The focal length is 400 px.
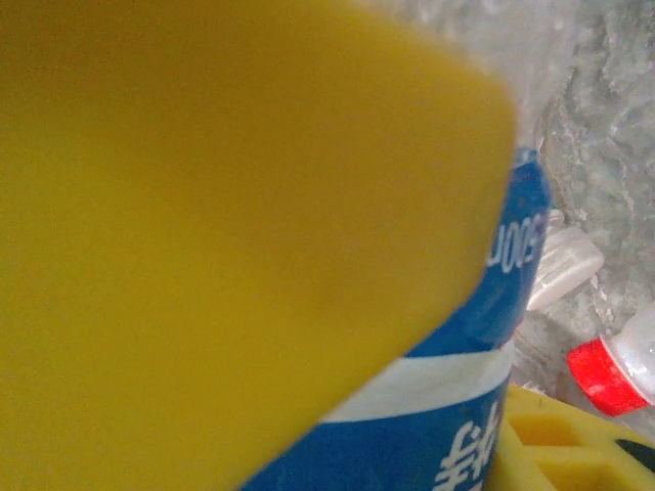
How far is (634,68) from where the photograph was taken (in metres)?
0.202

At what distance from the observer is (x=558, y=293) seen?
169mm

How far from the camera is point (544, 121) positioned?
0.222 m

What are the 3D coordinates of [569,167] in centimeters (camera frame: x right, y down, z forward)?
(12.7, -4.2, 21.0)

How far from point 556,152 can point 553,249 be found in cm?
7.8

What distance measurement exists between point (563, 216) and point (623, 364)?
0.265ft

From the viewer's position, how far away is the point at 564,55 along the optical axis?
0.222m

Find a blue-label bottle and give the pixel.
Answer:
[491,410]

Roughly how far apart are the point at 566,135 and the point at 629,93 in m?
0.033

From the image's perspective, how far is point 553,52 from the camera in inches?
8.83

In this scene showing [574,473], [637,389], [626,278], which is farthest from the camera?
[626,278]

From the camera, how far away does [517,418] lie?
7.0 cm

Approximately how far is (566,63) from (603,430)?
0.729 feet

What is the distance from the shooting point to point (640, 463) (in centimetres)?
5.6

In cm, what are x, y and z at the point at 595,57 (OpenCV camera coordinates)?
(14.4, -10.2, 21.4)

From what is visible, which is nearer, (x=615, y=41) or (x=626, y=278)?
(x=626, y=278)

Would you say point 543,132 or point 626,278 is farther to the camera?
point 543,132

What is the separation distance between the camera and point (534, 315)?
20.4 centimetres
